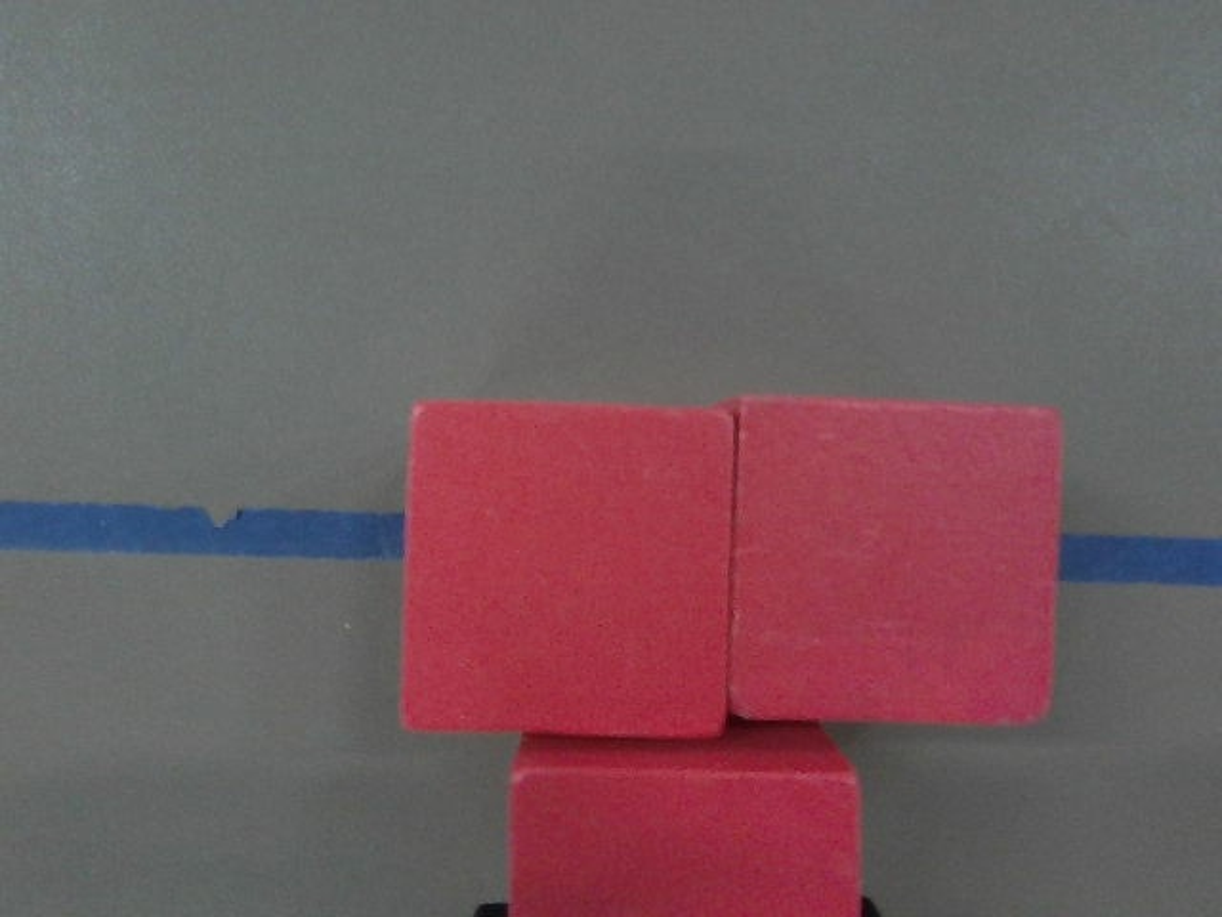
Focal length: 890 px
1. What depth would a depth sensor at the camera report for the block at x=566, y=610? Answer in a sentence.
The block at x=566, y=610 lies at roughly 140 mm from the camera.
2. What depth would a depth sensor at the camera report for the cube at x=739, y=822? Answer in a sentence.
The cube at x=739, y=822 lies at roughly 133 mm from the camera.
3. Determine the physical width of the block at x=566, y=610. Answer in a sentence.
The breadth of the block at x=566, y=610 is about 51 mm.
